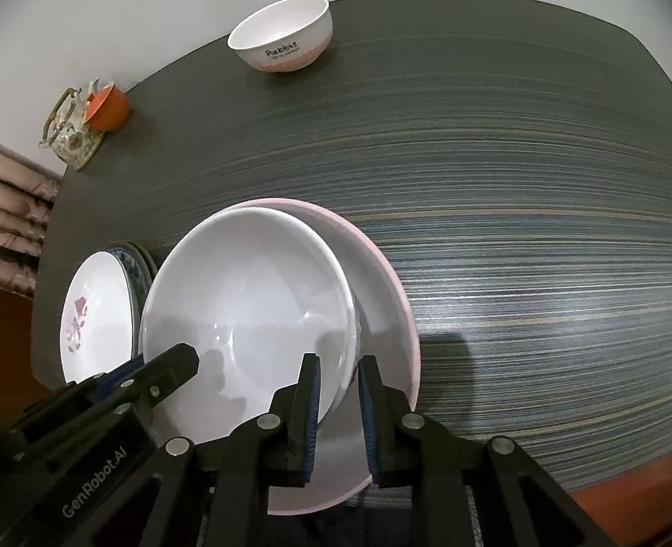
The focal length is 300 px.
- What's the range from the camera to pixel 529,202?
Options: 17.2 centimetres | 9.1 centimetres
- 17.2 centimetres
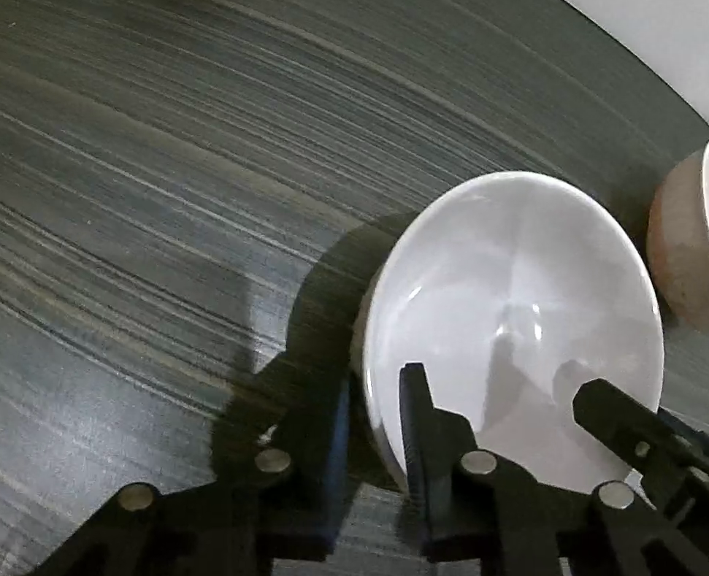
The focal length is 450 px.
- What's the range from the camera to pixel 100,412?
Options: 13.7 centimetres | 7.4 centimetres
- 13.7 centimetres
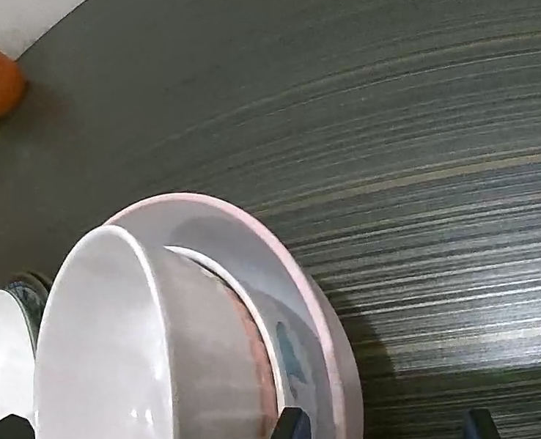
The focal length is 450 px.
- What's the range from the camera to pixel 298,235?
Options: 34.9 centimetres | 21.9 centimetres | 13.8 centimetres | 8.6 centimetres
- 21.9 centimetres
